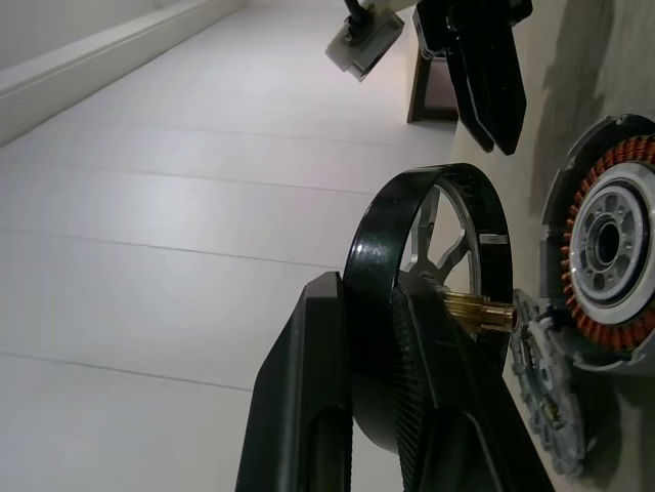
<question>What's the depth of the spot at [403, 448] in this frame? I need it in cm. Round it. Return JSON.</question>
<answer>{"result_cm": 7}</answer>
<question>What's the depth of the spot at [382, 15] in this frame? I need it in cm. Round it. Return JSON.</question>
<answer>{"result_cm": 22}</answer>
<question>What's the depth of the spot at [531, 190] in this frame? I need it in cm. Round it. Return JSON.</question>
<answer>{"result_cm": 28}</answer>
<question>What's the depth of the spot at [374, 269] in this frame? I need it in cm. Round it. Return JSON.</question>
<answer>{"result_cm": 9}</answer>
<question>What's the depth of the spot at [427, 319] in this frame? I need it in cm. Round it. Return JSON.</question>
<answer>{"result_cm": 7}</answer>
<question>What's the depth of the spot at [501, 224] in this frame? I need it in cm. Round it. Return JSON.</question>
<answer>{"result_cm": 17}</answer>
